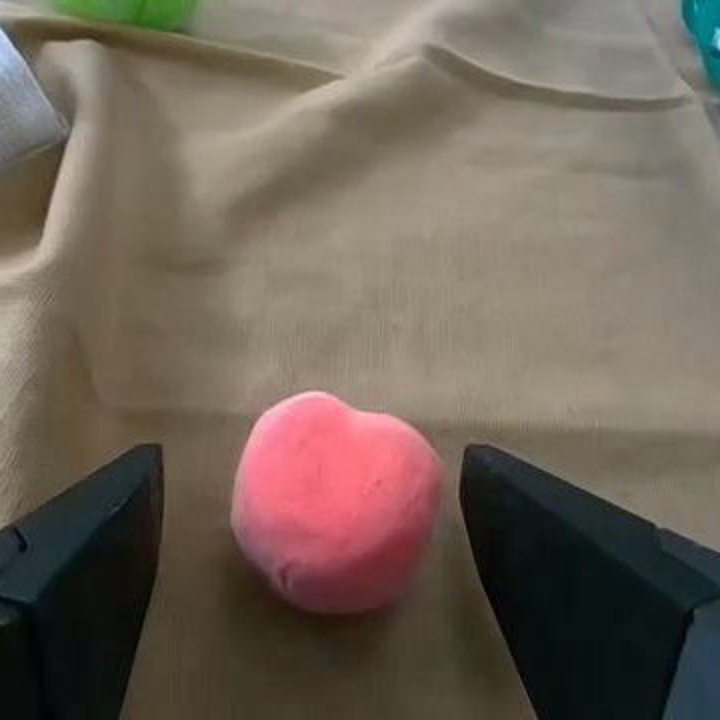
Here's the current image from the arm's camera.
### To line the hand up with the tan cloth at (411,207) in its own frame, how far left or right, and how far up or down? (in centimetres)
2.5 cm to the right, then 3.8 cm up

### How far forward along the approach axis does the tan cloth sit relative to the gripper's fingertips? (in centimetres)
Roughly 6.7 cm

